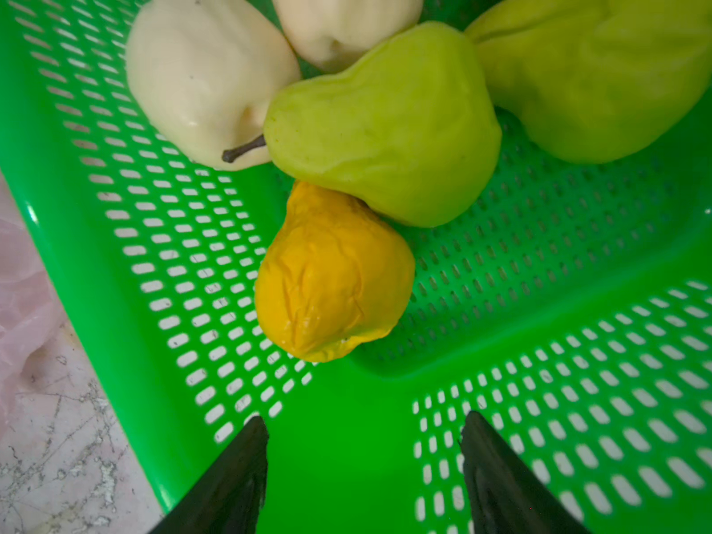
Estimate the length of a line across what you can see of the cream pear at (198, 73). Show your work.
Physical size ~ 5.9 cm
Edges: (126, 47), (270, 99)
Size in the image = sqrt((270 - 126)**2 + (99 - 47)**2) = 153 px
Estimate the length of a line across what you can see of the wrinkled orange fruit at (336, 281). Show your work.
Physical size ~ 6.1 cm
Edges: (266, 252), (404, 310)
Size in the image = sqrt((404 - 266)**2 + (310 - 252)**2) = 150 px
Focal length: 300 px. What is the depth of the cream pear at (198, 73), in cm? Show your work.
Depth = focal length * physical size / size in the image = 300 * 5.9 / 153 = 11.6 cm
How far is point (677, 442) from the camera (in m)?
0.105
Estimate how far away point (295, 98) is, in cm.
11.1
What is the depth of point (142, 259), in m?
0.115
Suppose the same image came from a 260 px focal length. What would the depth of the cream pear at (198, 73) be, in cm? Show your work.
Depth = focal length * physical size / size in the image = 260 * 5.9 / 153 = 10.0 cm
